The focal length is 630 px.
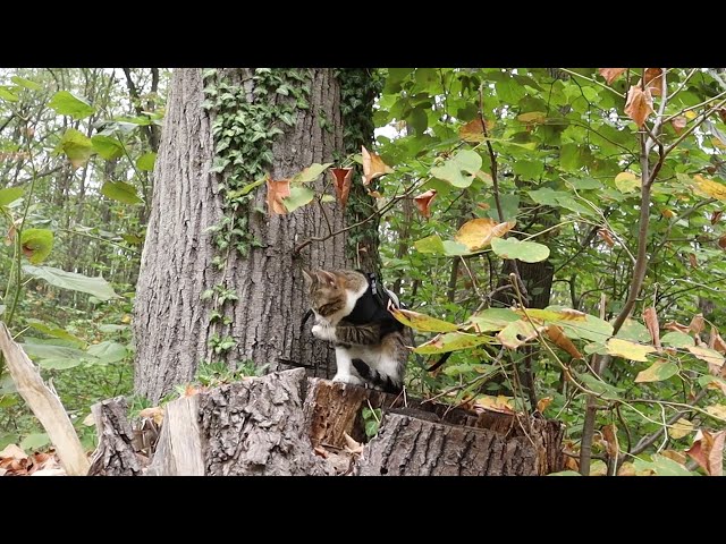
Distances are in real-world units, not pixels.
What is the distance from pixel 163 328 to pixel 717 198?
239 centimetres

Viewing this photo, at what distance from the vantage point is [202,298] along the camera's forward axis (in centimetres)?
289

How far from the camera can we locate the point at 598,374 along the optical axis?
100 inches

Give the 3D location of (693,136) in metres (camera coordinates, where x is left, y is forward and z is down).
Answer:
(-1.71, 3.27, -0.70)

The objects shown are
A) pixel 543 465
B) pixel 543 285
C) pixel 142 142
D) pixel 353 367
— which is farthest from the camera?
pixel 142 142

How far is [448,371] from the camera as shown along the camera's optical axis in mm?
3270

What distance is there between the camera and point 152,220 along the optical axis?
10.4 ft

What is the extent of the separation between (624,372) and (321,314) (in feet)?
8.88

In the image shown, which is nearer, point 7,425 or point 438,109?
point 438,109

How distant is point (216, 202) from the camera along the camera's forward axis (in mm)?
2965

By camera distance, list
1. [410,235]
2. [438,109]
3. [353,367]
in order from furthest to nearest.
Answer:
[410,235], [438,109], [353,367]

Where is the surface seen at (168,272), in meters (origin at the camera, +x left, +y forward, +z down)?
(0.92, 2.99, 0.00)

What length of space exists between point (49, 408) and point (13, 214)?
1.27 meters

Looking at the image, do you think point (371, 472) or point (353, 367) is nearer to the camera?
point (371, 472)

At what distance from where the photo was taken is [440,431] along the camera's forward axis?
2.07m

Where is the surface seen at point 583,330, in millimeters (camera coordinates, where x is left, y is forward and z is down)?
(-604, 1734, 160)

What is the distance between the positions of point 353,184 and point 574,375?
5.07ft

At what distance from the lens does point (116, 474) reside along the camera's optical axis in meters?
1.88

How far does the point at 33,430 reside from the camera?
909 centimetres

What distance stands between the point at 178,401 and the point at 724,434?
5.02 feet

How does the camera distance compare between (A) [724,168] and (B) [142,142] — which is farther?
(B) [142,142]

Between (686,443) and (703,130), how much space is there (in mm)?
2339

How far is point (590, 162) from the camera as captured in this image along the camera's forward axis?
10.8ft
